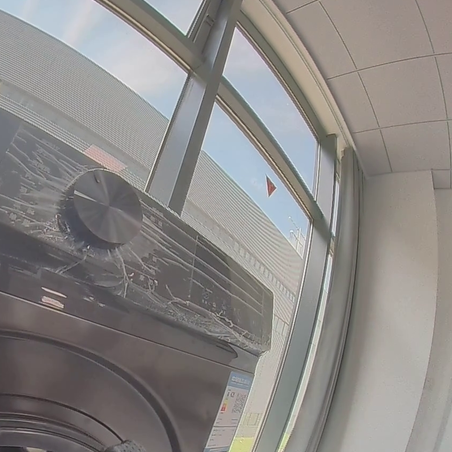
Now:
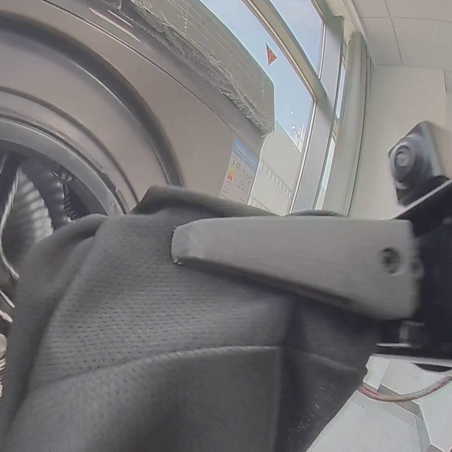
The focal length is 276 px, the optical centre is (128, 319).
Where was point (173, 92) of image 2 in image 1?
[172, 360]
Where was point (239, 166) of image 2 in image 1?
[233, 394]
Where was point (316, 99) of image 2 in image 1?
[313, 221]
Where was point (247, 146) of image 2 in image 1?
[243, 371]
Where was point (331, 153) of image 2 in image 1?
[329, 269]
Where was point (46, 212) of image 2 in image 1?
hidden
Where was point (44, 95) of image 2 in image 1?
[48, 395]
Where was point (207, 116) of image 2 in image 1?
[203, 366]
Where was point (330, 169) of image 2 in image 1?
[328, 286]
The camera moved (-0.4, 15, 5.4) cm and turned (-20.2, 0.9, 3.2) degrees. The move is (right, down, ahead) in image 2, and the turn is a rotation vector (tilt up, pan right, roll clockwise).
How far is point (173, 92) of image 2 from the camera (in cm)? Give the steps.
Same point in image 1: (172, 360)
Lens distortion: too large to triangulate
Depth by eye ≈ 20.6 cm
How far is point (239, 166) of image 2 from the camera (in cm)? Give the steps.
Same point in image 1: (233, 394)
Lens distortion: too large to triangulate
Depth by eye ≈ 29.4 cm
